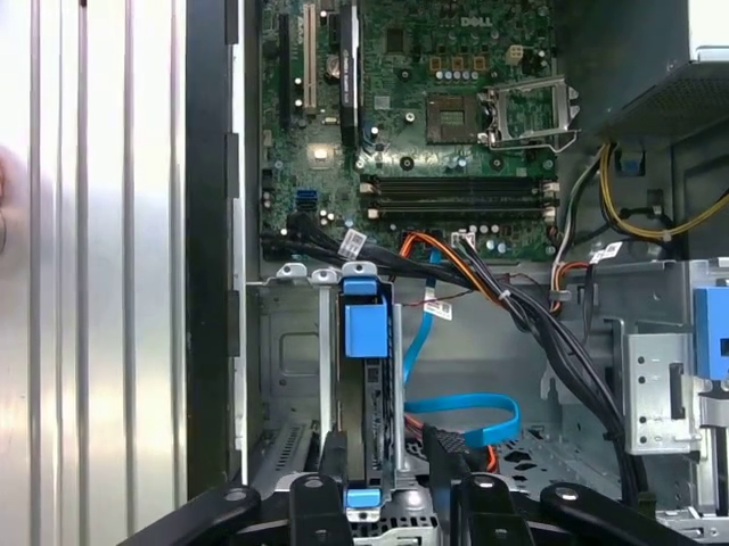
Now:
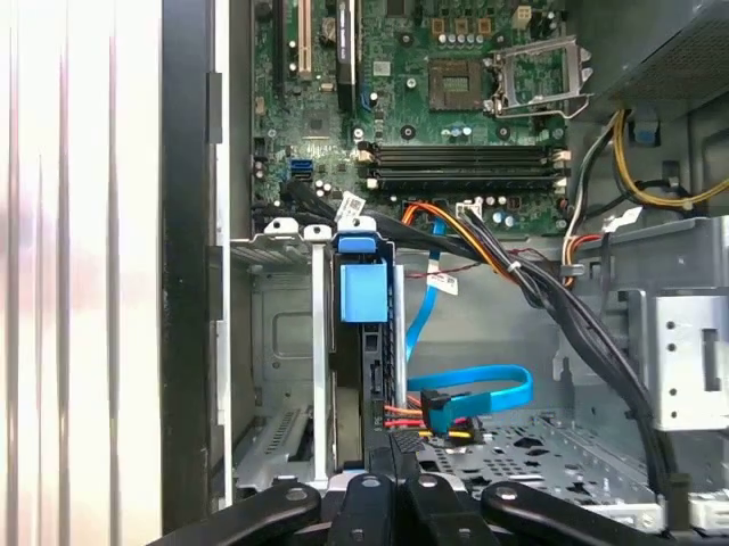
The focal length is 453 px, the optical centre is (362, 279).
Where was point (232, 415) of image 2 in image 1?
[247, 438]
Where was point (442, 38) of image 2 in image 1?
[439, 74]
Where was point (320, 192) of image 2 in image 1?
[324, 221]
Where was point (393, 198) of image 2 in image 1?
[392, 227]
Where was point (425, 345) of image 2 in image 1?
[422, 363]
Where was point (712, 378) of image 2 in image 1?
[678, 407]
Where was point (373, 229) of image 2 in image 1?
[374, 273]
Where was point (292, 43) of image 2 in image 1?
[297, 80]
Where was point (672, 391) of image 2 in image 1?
[642, 419]
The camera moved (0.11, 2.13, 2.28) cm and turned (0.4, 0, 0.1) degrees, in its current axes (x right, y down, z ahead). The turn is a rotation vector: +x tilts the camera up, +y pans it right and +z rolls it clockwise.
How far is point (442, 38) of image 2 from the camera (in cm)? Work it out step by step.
Match in image 1: (439, 74)
Lens distortion: small
Without the rotation = (439, 74) rotated by (-0.4, 0, -0.1) degrees = (438, 78)
Parallax in y = 78 − 38 = 40 px
Pixels from centre = 78 − 279 = -201 px
Depth = (focal length × move down − pixels from centre × move ahead) ÷ parallax = (453 × 2.13 − (-201) × 2.28) ÷ 40 = (964.89 − (-458.28)) ÷ 40 = 1423.17 ÷ 40 = 35.6 cm
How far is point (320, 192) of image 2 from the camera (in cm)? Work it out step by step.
Match in image 1: (324, 221)
Lens distortion: small
Without the rotation = (324, 221) rotated by (-0.4, 0, -0.1) degrees = (324, 224)
Parallax in y = 224 − 192 = 32 px
Pixels from centre = 224 − 279 = -55 px
Depth = (focal length × move down − pixels from centre × move ahead) ÷ parallax = (453 × 2.13 − (-55) × 2.28) ÷ 32 = (964.89 − (-125.4)) ÷ 32 = 1090.29 ÷ 32 = 34.1 cm
